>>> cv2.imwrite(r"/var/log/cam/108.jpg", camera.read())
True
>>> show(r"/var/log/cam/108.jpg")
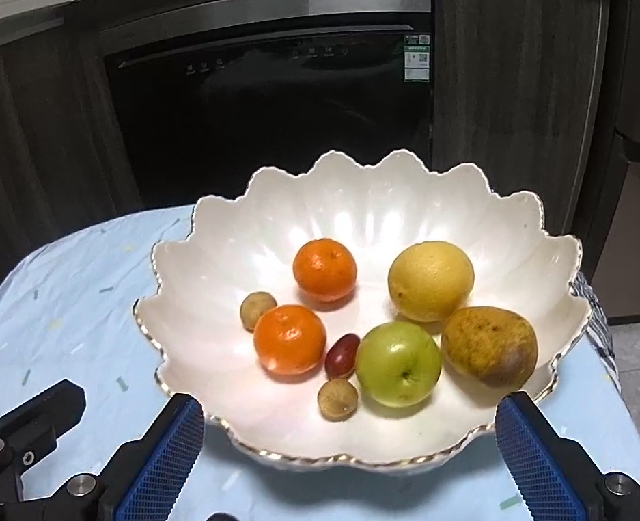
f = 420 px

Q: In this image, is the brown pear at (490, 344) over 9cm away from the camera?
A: yep
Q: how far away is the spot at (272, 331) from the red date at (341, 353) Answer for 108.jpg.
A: 4.4cm
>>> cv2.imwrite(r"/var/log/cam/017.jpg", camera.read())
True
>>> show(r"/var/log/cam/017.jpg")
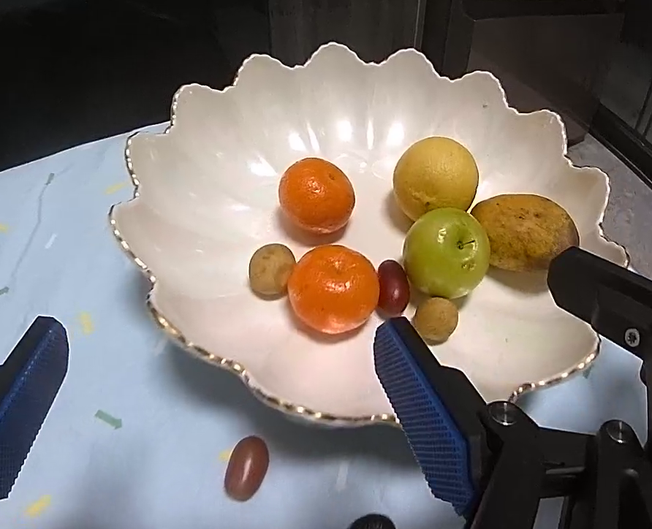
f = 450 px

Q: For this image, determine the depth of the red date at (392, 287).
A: 23.9cm
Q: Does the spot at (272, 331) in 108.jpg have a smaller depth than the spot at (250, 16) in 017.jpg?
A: yep
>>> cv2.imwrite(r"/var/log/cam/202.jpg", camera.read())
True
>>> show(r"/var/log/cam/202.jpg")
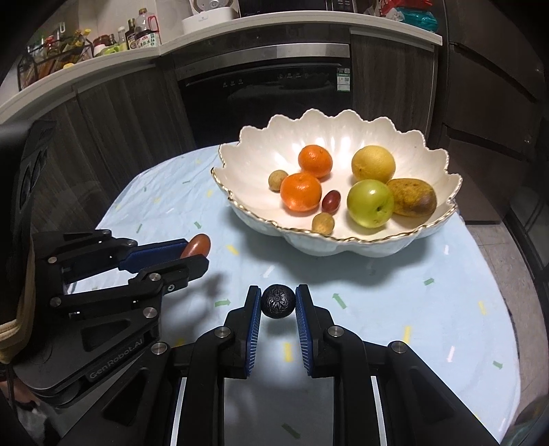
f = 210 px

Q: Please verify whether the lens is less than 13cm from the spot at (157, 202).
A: nope
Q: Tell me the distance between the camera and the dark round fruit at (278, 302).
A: 11.8cm
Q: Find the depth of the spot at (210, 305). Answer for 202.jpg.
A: 17.9cm
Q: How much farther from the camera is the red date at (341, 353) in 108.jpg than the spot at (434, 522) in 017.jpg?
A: 6.7cm
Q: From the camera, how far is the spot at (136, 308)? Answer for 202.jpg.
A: 8.6cm
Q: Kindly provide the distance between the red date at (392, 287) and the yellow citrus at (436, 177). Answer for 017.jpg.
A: 6.9cm
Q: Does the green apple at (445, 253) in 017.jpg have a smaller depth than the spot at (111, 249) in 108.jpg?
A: yep
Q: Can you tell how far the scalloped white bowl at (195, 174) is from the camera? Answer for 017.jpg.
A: 26.8cm
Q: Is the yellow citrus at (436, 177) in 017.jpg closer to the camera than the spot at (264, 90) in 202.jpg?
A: yep
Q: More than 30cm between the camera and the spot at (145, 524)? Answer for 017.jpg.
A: nope
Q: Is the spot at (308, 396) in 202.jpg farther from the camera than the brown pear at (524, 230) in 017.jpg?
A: nope
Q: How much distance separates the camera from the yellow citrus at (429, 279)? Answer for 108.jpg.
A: 25.5cm
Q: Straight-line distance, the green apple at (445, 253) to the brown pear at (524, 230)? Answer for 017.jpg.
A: 5.6cm
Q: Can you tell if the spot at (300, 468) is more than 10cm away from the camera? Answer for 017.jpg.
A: yep
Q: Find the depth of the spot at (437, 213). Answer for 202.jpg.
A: 15.5cm
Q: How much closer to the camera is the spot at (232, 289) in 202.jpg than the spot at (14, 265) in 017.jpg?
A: 5.9cm
